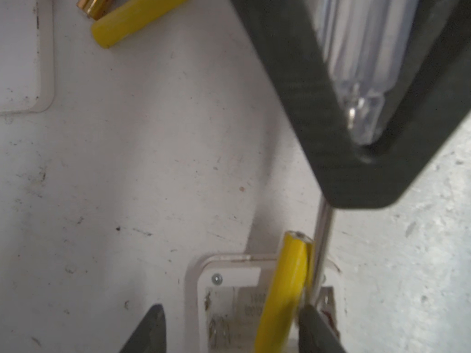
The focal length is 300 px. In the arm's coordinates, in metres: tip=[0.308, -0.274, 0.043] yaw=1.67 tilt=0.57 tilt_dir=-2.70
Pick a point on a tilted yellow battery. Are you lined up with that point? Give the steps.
Tilted yellow battery: pixel (281, 302)
Going straight down, the gripper lands at: (233, 288)
Gap right in the image ≈ 0.017 m
Gap up in the image ≈ 0.001 m
Image right, in the arm's axes = (cos(yaw), sin(yaw)) = (cos(1.67), sin(1.67)) = (-0.099, 0.995)
Image up, in the arm's axes = (-sin(yaw), cos(yaw)) = (-0.995, -0.099)
Move = gap right * image right + gap up * image up = 0.017 * (-0.099, 0.995) + 0.001 * (-0.995, -0.099) = (-0.003, 0.017) m
New position = tip + move = (0.308, -0.274) + (-0.003, 0.017) = (0.305, -0.257) m
Distance to move = sqrt((-0.003)^2 + 0.017^2) = 0.017 m
Lined up (within 0.02 m)? 0.017 < 0.02, so yes
